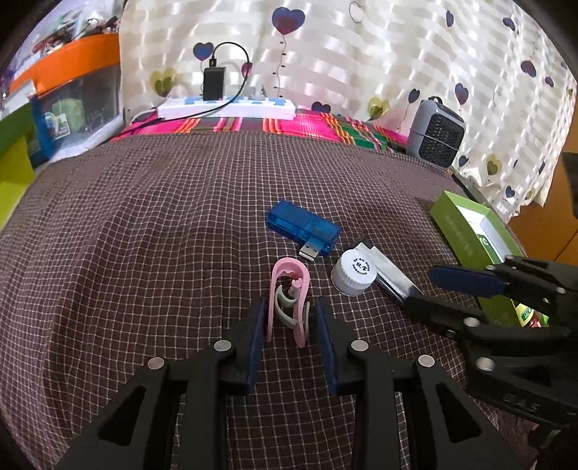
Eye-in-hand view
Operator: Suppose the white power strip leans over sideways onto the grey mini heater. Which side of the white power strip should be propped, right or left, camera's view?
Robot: right
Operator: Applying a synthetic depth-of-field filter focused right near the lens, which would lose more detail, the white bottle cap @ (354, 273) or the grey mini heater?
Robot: the grey mini heater
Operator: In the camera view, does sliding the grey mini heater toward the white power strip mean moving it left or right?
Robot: left
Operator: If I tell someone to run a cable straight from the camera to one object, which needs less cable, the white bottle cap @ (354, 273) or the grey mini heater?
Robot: the white bottle cap
